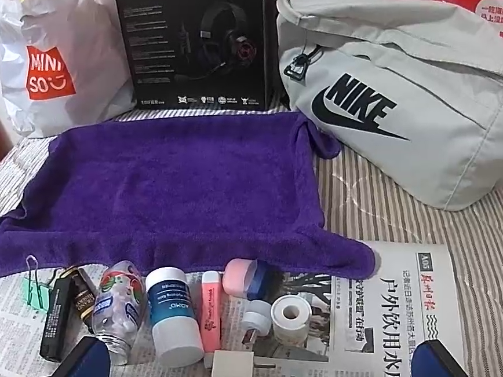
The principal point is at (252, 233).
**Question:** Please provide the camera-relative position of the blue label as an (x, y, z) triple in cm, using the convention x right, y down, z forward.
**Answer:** (-6.9, 5.4, 25.5)

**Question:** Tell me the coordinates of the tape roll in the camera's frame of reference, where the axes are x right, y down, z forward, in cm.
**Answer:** (2.3, 5.9, 26.7)

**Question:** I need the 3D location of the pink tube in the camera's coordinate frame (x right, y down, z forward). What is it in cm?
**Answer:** (-4.0, 5.9, 28.0)

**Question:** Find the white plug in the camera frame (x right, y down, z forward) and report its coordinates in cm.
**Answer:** (-1.9, 9.2, 23.1)

